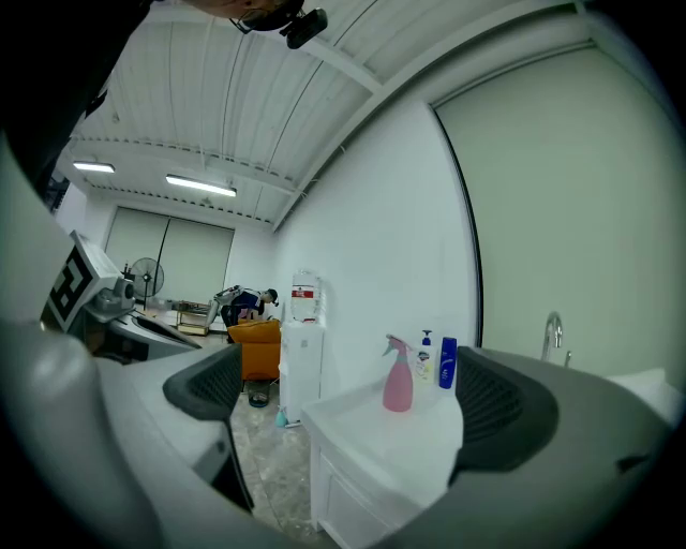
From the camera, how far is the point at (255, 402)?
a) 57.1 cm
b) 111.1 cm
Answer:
b) 111.1 cm
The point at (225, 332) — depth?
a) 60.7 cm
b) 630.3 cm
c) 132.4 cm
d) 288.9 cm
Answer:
d) 288.9 cm
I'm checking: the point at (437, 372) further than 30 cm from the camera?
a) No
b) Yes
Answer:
b) Yes
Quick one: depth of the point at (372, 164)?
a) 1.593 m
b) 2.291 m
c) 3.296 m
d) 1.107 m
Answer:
d) 1.107 m
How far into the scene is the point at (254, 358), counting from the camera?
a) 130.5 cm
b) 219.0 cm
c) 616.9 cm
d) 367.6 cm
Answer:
a) 130.5 cm
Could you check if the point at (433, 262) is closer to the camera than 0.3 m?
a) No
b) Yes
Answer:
a) No
